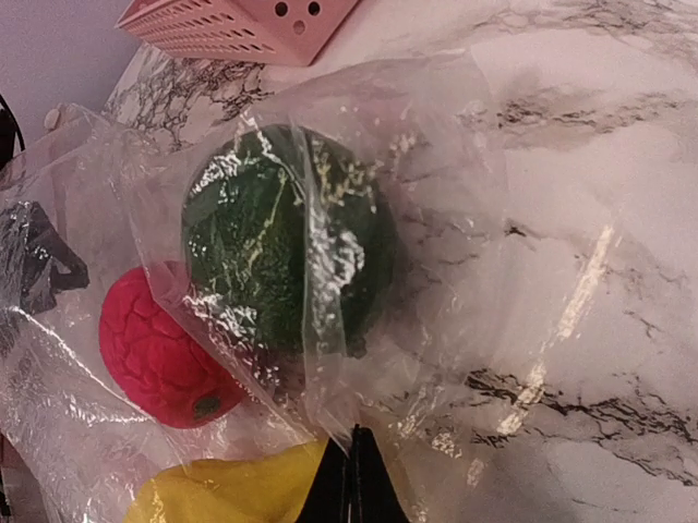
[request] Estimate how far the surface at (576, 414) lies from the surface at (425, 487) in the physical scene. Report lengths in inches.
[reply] Close to 2.0 in.
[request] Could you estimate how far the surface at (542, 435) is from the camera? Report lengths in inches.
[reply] I'd say 3.5 in.
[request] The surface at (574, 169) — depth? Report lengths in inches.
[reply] Estimated at 4.1 in.
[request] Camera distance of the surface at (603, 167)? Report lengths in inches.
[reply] Somewhere near 3.9 in.
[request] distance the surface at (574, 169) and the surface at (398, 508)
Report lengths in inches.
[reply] They're about 4.3 in apart.
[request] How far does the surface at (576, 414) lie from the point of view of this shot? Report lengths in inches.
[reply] Estimated at 3.4 in.
